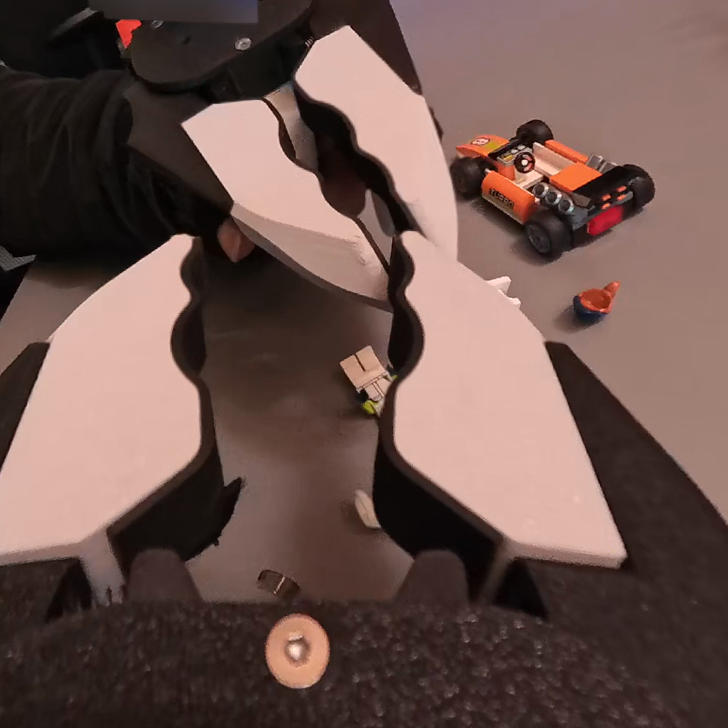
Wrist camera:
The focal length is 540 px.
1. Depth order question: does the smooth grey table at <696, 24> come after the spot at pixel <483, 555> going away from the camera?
Yes
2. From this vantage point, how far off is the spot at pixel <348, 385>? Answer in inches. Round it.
10 inches
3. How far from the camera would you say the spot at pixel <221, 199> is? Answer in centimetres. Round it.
15 centimetres
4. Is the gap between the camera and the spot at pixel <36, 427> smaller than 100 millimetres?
Yes
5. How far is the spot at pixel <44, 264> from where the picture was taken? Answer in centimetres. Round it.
37 centimetres
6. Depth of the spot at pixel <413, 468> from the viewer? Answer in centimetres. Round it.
8 centimetres
